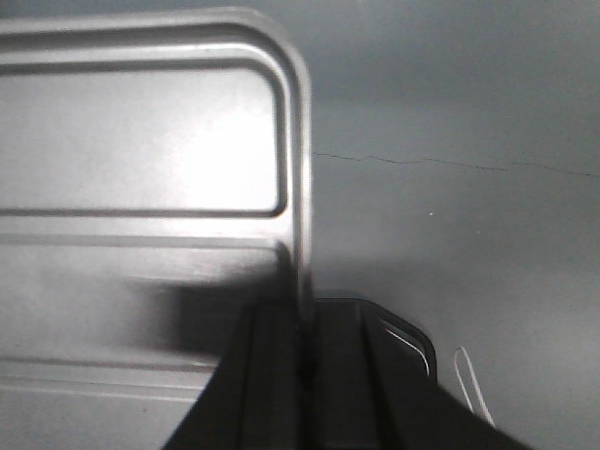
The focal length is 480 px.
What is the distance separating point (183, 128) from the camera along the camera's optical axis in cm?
12.3

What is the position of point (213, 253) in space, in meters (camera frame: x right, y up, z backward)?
(-0.023, -0.008, -0.130)

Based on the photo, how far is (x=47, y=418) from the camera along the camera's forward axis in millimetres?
146

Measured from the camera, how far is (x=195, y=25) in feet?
0.349

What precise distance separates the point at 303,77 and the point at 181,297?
2.68 inches

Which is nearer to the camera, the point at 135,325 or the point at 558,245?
the point at 135,325

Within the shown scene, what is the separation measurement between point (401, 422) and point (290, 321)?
1.46 inches

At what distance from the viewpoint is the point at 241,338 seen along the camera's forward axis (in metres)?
0.098

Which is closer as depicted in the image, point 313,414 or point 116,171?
point 313,414

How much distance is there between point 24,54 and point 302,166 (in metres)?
0.074

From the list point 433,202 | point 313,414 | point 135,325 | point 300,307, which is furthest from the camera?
point 433,202

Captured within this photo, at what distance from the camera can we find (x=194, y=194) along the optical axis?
12.7 centimetres

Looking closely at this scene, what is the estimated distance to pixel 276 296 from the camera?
0.413ft

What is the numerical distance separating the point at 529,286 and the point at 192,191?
940 millimetres

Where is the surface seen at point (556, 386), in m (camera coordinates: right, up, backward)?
(0.494, -0.310, -0.946)

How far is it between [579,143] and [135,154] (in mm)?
991

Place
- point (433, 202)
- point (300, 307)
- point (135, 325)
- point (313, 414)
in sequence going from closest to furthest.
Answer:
point (313, 414) → point (300, 307) → point (135, 325) → point (433, 202)

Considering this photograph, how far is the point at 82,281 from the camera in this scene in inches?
5.36

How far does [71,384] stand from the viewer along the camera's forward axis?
145 mm

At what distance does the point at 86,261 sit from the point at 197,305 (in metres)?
0.033

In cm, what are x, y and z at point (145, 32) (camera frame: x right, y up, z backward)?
(-3.5, 4.4, -10.9)

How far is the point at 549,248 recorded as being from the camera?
0.940m

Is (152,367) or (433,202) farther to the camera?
(433,202)
